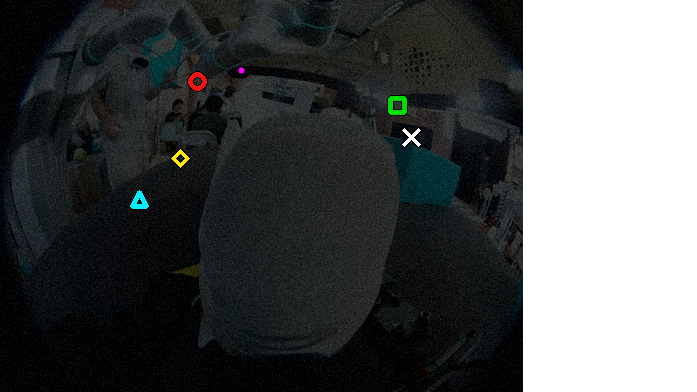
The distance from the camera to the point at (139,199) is 0.24 metres.
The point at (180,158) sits 0.52 metres from the camera.
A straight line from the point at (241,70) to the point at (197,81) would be 2.35 metres long.
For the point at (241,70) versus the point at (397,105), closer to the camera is the point at (397,105).
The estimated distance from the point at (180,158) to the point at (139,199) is 0.32 metres.
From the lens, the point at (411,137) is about 3.69 metres away.
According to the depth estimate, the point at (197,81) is 3.48 metres from the camera.
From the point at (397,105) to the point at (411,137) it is 1.32 metres.
